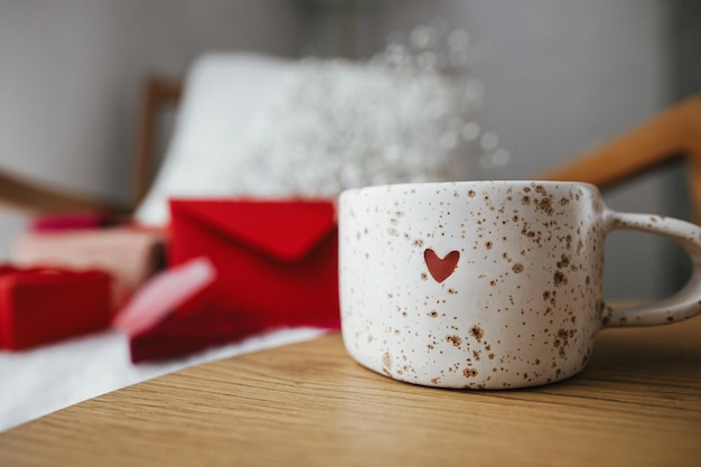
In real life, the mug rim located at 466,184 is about 10.4 cm long.
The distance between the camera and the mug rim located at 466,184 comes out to 26.3 cm.
